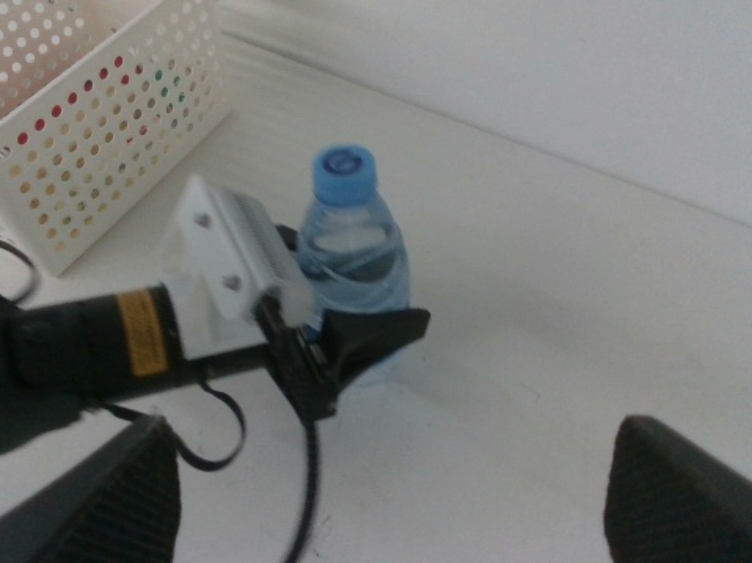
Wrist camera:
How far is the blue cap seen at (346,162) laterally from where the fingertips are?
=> Roughly 1 centimetre left for the blue cap seen at (346,162).
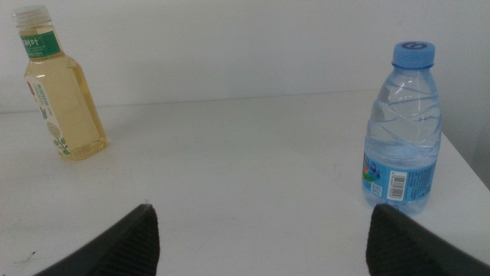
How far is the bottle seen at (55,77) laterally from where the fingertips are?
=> Roughly 25 centimetres left for the bottle seen at (55,77).
